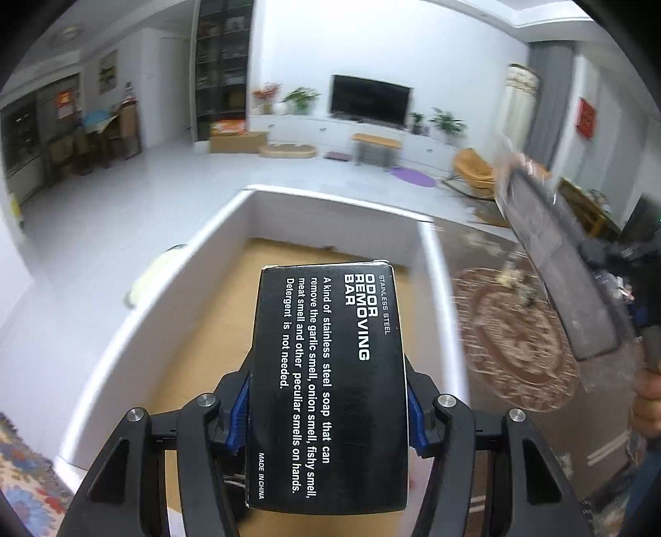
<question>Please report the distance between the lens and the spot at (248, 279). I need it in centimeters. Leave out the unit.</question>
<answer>41.4</answer>
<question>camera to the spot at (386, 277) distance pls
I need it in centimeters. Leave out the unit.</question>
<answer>11.0</answer>
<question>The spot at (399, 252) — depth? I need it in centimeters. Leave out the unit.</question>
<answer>46.3</answer>
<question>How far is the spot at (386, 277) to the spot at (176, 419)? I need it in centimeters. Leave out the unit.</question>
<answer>10.2</answer>
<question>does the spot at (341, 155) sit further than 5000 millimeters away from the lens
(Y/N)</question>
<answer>N</answer>
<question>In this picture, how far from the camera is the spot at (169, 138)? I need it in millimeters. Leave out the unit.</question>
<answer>2959</answer>
